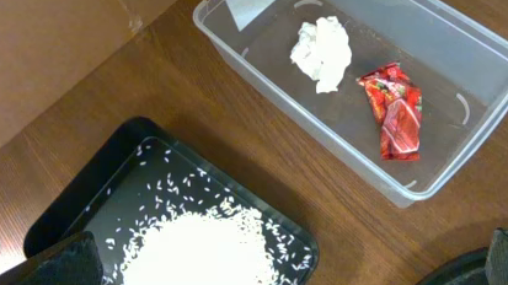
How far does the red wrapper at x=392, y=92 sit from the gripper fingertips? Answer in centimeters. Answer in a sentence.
The red wrapper at x=392, y=92 lies roughly 36.6 centimeters from the fingertips.
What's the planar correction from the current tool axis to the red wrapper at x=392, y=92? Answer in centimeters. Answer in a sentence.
The in-plane displacement from the gripper axis to the red wrapper at x=392, y=92 amounts to 10.4 centimeters to the right and 10.5 centimeters down.
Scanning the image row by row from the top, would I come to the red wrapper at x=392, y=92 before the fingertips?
Yes.
